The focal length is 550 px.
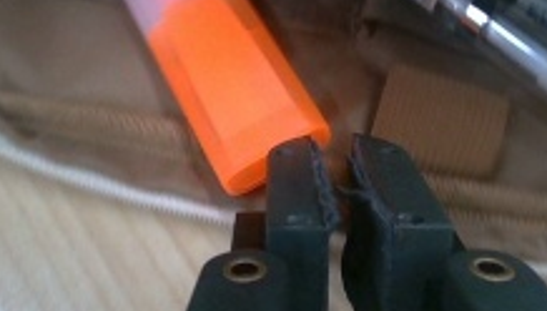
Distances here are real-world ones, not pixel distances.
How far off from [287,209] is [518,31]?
0.071m

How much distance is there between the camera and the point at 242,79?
0.372ft

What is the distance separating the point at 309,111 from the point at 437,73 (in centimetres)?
3.3

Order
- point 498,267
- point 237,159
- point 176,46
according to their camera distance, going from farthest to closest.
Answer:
point 176,46, point 237,159, point 498,267

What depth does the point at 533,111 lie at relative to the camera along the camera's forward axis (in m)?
0.114

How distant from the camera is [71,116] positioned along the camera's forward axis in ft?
0.412

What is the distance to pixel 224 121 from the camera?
10.5 centimetres

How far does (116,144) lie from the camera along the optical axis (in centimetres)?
12.4

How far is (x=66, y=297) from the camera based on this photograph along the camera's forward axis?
118mm

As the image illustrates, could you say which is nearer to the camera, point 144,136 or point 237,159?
point 237,159

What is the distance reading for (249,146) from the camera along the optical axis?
0.333ft

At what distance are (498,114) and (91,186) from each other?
88mm

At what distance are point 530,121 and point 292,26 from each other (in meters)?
0.058

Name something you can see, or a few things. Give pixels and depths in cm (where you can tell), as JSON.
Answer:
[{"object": "orange highlighter", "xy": [219, 63], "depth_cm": 11.8}, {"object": "clear pen", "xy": [533, 63]}]

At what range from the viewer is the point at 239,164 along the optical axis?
101 millimetres

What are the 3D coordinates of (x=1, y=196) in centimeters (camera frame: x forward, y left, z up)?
(12.8, 6.3, -1.0)

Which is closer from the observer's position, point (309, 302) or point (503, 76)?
point (309, 302)

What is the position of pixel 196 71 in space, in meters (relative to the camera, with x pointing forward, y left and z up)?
(0.119, 0.017, 0.018)
